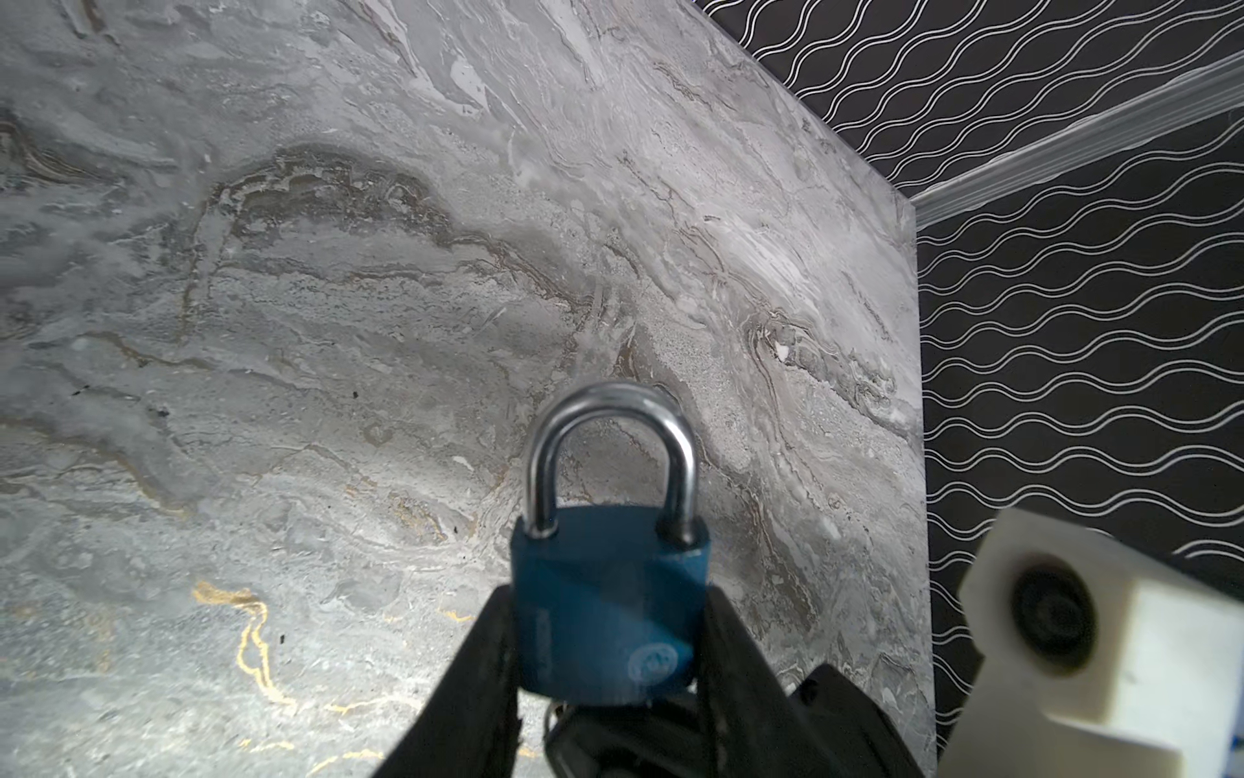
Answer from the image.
**Question:** Compared with the blue padlock, does the shackle have more room between it and the photo's top edge?
**Answer:** no

**Question:** Which has less clearance from the photo's top edge, the blue padlock or the shackle?
**Answer:** the shackle

